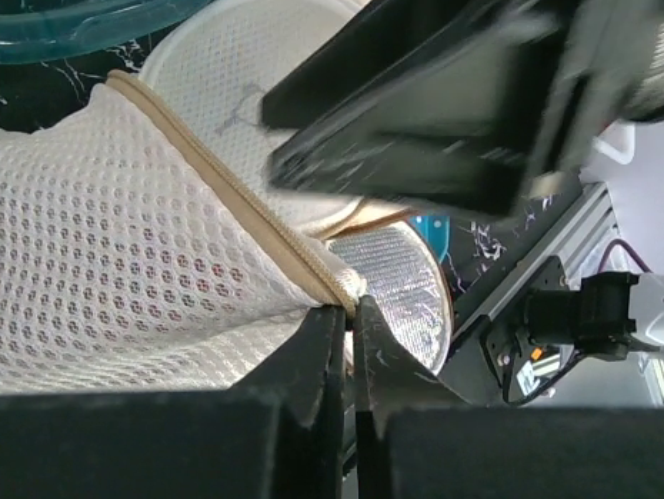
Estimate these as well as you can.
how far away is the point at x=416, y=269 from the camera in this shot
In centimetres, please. Approximately 48.9 cm.
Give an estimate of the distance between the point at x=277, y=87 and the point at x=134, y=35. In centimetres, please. I get 14.2 cm.
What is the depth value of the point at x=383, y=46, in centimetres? Estimated at 19.6 cm.
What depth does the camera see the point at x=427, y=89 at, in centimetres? 15.4 cm from the camera.
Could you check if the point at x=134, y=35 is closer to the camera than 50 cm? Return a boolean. True
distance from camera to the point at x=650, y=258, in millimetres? The depth is 847 mm.
